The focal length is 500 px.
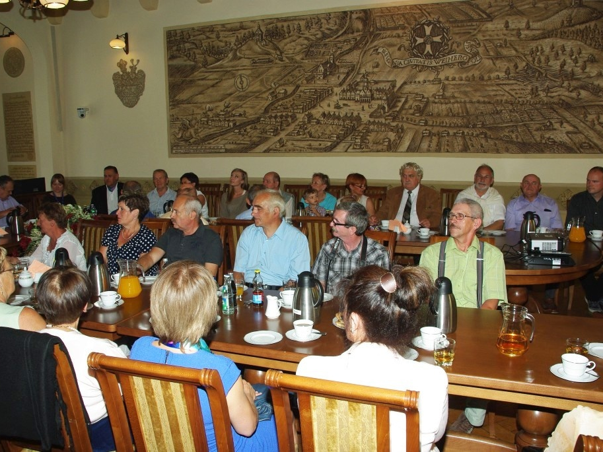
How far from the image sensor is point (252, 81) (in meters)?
6.69

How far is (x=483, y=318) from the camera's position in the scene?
225 cm

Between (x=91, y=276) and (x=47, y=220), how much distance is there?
0.92 meters

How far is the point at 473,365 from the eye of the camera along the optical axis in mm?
1776

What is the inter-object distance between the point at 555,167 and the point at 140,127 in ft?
18.2

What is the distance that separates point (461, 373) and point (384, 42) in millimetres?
5029

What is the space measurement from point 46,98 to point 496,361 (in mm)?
7837

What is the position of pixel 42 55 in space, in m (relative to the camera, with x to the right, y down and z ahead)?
(-3.90, -2.57, 7.57)

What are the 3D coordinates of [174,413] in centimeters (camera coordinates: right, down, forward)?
(-35, 52, 139)

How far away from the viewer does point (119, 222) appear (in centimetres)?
347

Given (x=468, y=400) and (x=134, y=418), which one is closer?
(x=134, y=418)

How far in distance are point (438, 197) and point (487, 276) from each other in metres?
2.55

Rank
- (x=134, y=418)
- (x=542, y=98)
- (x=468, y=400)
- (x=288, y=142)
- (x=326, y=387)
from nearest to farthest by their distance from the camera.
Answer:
(x=326, y=387), (x=134, y=418), (x=468, y=400), (x=542, y=98), (x=288, y=142)

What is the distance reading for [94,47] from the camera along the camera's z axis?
24.7 ft

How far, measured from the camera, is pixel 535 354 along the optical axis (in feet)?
6.08

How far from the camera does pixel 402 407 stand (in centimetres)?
114

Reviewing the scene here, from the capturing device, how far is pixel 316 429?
129 cm

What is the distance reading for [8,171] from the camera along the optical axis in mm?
8351

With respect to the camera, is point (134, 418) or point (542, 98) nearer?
point (134, 418)

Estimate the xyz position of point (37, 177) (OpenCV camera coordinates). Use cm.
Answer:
(-425, -79, 808)

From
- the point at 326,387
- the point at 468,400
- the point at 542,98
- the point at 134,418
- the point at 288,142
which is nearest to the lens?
the point at 326,387

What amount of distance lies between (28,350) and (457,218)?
2.08m

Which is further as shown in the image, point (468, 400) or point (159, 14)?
point (159, 14)
